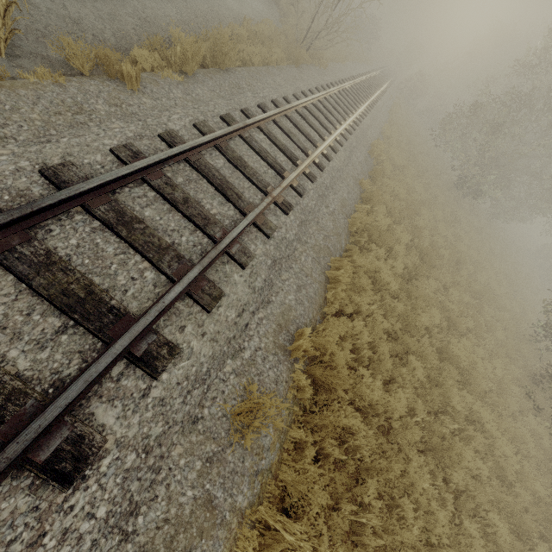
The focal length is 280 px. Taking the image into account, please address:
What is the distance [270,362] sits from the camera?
3.89 meters

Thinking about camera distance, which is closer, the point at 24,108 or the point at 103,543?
the point at 103,543

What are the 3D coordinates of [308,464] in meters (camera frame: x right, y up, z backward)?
(0.45, -2.65, -3.88)

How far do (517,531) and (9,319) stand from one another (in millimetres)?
9465

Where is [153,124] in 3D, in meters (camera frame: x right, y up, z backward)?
(-2.08, 2.58, -4.70)

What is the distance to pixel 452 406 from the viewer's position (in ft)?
22.4

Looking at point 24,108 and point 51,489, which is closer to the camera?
point 51,489

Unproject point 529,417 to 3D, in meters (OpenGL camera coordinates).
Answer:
(8.12, -4.52, -8.85)

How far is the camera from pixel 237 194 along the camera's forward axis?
498 cm

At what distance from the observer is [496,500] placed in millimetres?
5863

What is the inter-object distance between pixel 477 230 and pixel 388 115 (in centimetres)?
1093

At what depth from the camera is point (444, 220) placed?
15.1 metres

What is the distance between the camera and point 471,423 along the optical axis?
7238mm

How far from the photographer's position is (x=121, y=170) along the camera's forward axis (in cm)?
352

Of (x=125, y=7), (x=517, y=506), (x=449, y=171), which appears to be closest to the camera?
(x=517, y=506)

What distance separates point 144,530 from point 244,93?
9.07m

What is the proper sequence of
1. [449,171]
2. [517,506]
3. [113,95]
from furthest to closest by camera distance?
[449,171] > [517,506] > [113,95]

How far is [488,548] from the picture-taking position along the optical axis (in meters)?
4.91

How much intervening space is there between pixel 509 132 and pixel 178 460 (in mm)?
23750

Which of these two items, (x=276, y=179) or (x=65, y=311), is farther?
(x=276, y=179)

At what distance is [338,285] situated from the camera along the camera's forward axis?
5785 mm

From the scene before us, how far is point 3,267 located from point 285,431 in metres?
3.73
